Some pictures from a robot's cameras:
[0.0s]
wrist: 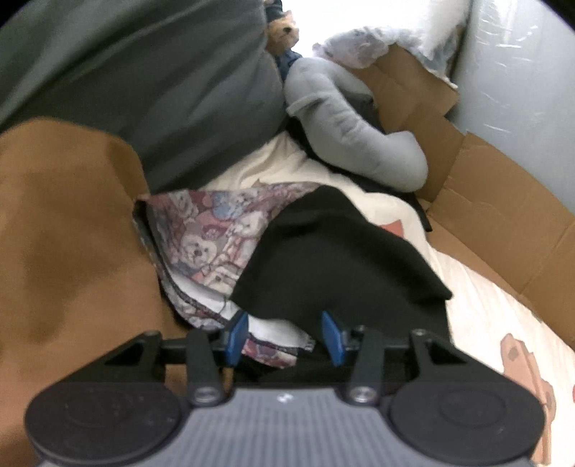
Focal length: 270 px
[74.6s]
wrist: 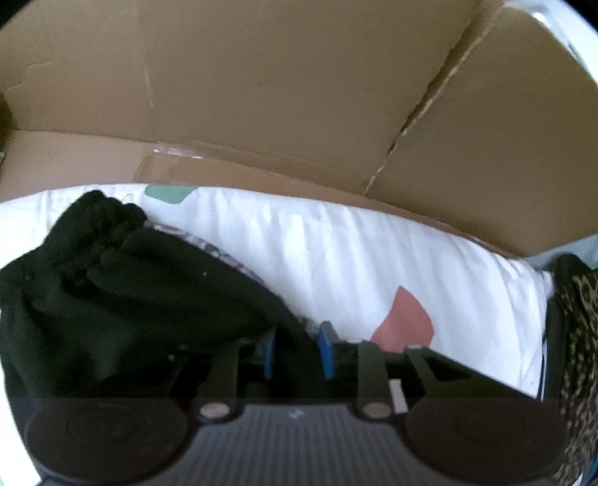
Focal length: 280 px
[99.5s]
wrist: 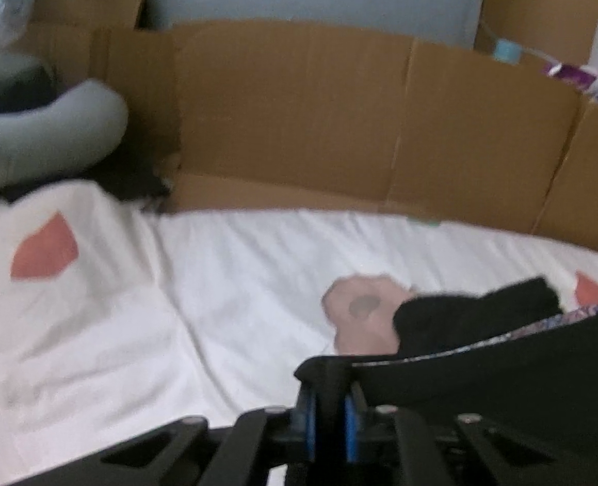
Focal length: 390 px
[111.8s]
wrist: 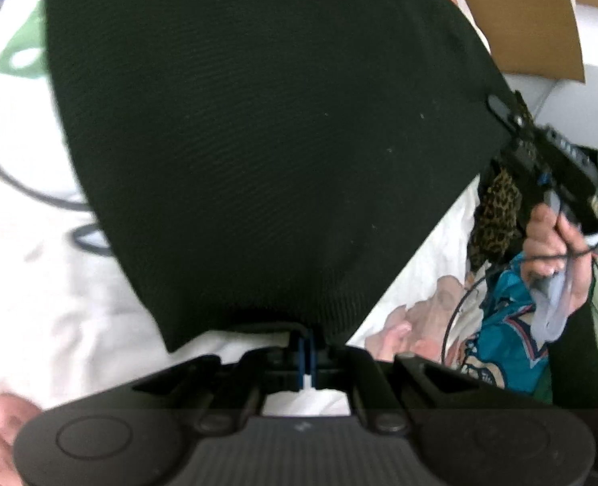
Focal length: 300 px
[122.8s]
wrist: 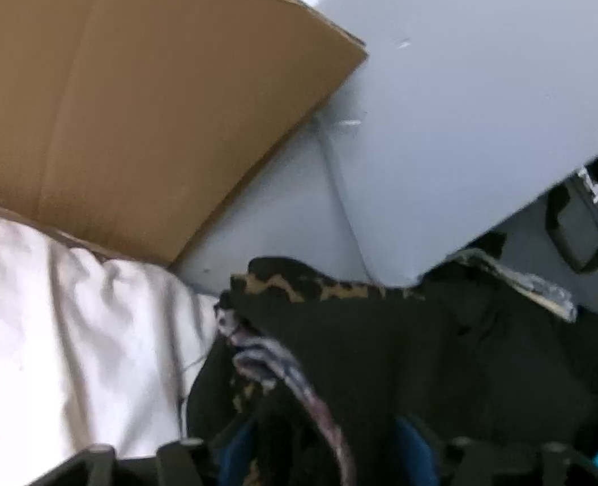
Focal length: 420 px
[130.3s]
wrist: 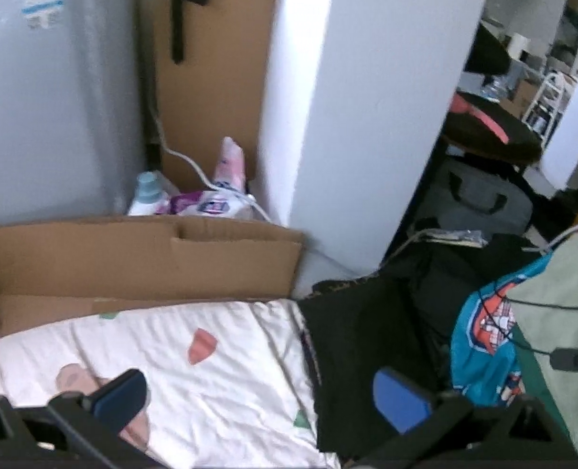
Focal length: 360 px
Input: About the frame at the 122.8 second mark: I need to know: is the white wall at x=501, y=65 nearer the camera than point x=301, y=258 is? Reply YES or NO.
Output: YES.
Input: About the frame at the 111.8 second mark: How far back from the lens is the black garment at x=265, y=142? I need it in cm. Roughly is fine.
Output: 14
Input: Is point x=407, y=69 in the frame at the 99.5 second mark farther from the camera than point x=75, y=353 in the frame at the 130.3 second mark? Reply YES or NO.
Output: NO.
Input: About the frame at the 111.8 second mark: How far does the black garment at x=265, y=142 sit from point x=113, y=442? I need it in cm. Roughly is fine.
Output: 14
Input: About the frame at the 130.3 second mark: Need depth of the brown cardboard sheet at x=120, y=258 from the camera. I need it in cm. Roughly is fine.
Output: 60
